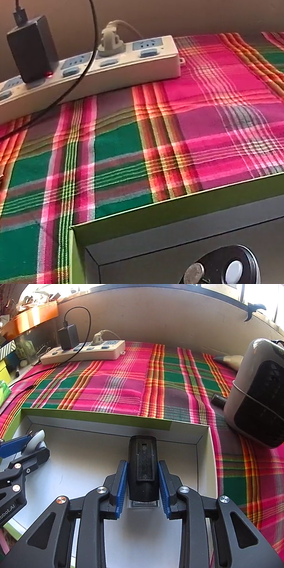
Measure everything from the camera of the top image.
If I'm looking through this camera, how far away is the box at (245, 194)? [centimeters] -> 12.4 centimeters
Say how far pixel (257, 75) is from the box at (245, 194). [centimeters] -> 19.5 centimeters
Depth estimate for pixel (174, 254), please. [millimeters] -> 136 millimeters
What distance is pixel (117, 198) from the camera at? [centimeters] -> 17.6 centimeters
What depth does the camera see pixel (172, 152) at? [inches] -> 7.8 inches
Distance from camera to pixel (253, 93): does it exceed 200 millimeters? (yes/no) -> Yes
